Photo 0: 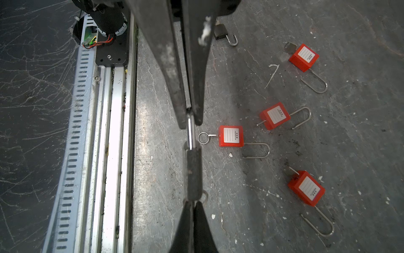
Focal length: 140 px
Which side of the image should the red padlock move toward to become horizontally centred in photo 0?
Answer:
Left.
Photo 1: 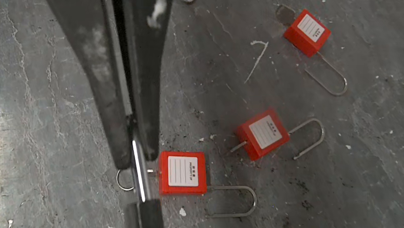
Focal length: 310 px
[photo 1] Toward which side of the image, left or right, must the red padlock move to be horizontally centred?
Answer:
Left.
